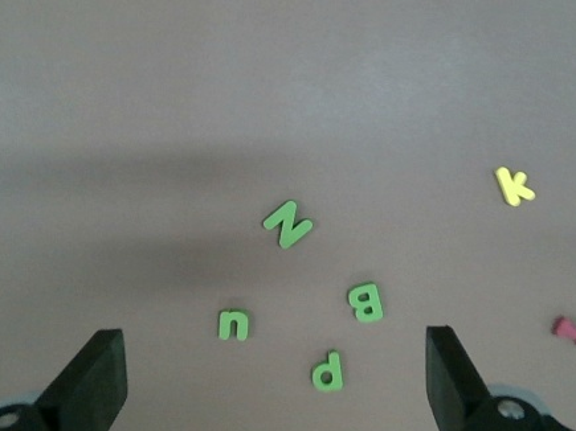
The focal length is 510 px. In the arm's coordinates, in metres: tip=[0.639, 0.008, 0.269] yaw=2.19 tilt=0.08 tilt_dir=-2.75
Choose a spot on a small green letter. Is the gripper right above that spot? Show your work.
Small green letter: at (364, 299)
Spot straight below the gripper: (288, 212)
Error right in the picture ≈ 0.061 m
Error up in the picture ≈ -0.076 m
Picture right, in the arm's axes = (cos(yaw), sin(yaw)) = (cos(2.19), sin(2.19)) = (-0.580, 0.814)
Picture up, in the arm's axes = (-sin(yaw), cos(yaw)) = (-0.814, -0.580)
Move = error right × picture right + error up × picture up = 0.061 × (-0.580, 0.814) + (-0.076) × (-0.814, -0.580) = (0.026, 0.094) m
Goal = tip + move = (0.639, 0.008) + (0.026, 0.094) = (0.665, 0.102) m
Length of the move = √(0.026² + 0.094²) = 0.098 m
Lined up (within 0.02 m)? 0.098 ≥ 0.02, so no
